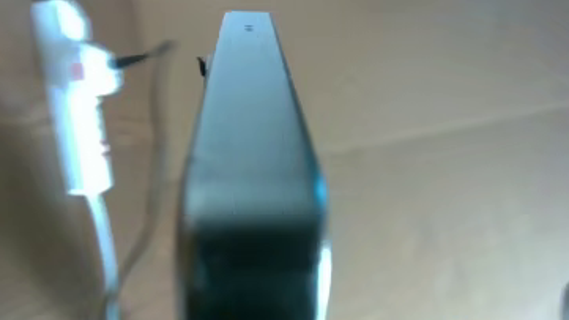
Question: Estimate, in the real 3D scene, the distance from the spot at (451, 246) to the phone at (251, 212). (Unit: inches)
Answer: 37.4 inches.

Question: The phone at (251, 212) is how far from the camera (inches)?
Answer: 2.0 inches.

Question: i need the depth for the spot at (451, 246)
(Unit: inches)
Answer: 37.0 inches.

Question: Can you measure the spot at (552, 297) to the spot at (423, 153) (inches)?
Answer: 13.3 inches.

